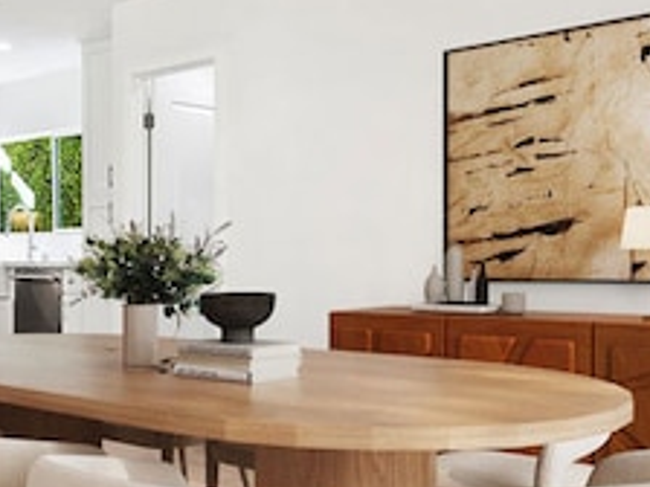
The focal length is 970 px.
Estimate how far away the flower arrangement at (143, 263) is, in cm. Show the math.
Endpoints: (74, 272), (220, 267)
Real span ≈ 37.5 cm
Span in pixels = √((220 − 74)² + (272 − 267)²) = 146 px
Distance = focal length × real span ÷ span in pixels = 970 × 37.5 ÷ 146 = 249.1 cm
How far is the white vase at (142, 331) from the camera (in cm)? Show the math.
Endpoints: (142, 303), (140, 367)
Real span ≈ 16.7 cm
Span in pixels = √((142 − 140)² + (367 − 303)²) = 64 px
Distance = focal length × real span ÷ span in pixels = 970 × 16.7 ÷ 64 = 253.1 cm
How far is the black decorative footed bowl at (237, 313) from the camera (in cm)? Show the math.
Endpoints: (197, 307), (275, 307)
Real span ≈ 19.1 cm
Span in pixels = 275 − 197 = 78 px
Distance = focal length × real span ÷ span in pixels = 970 × 19.1 ÷ 78 = 237.5 cm
